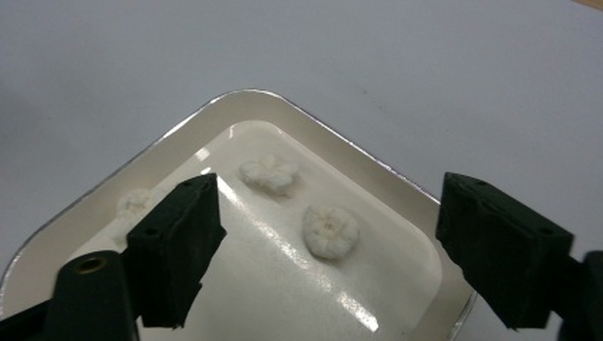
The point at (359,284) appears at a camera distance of 0.13 m.
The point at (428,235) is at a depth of 0.14 m.
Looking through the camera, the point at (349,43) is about 0.21 m away.
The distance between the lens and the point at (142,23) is 0.23 m.
